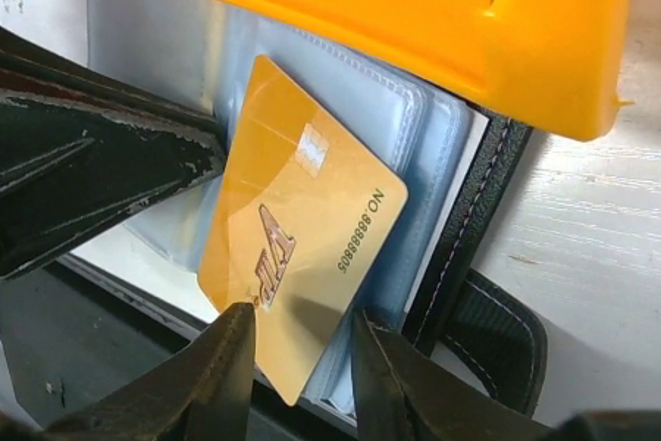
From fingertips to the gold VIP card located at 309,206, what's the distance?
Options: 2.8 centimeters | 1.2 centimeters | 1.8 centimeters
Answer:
2.8 centimeters
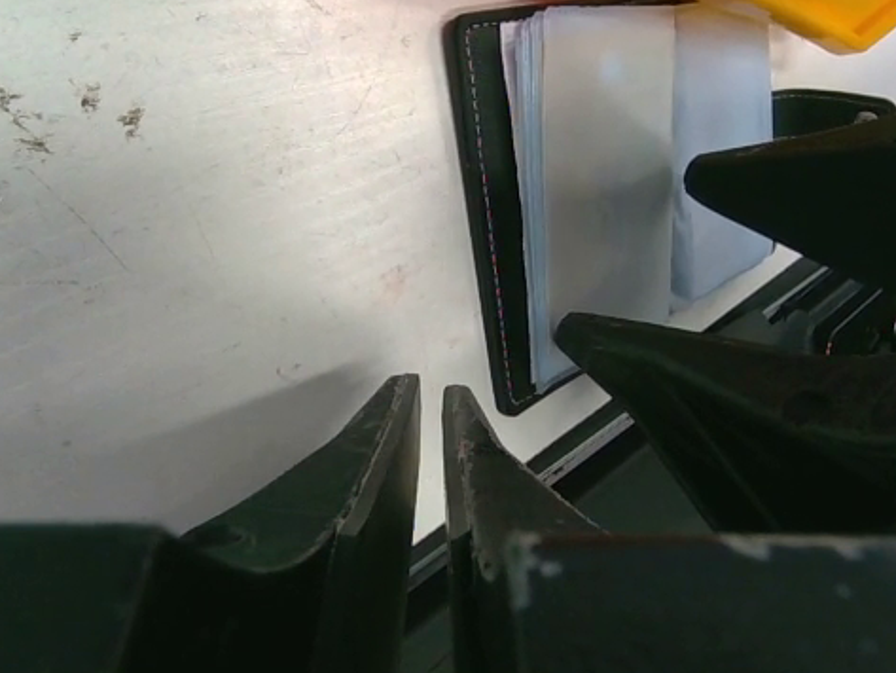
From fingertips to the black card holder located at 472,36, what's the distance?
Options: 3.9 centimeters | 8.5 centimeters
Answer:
8.5 centimeters
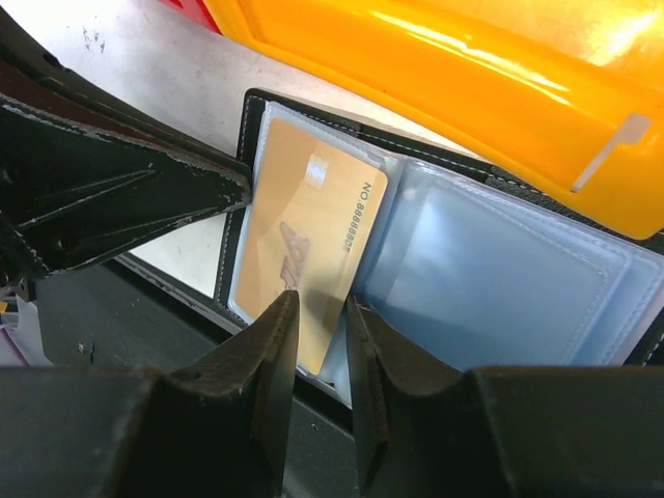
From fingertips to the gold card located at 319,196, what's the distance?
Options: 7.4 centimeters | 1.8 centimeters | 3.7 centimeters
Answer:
3.7 centimeters
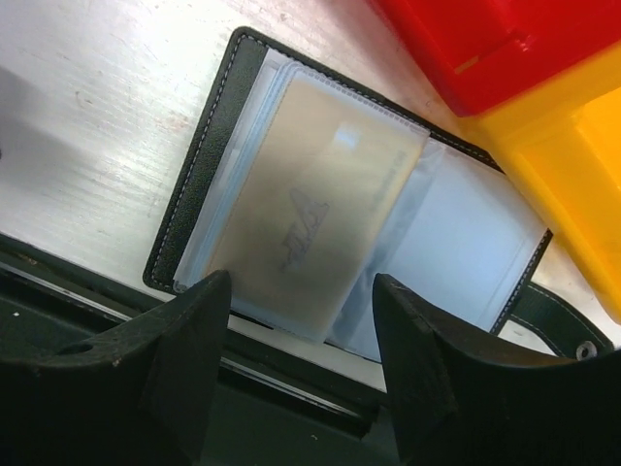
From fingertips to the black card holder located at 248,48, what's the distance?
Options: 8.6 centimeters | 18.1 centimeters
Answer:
8.6 centimeters
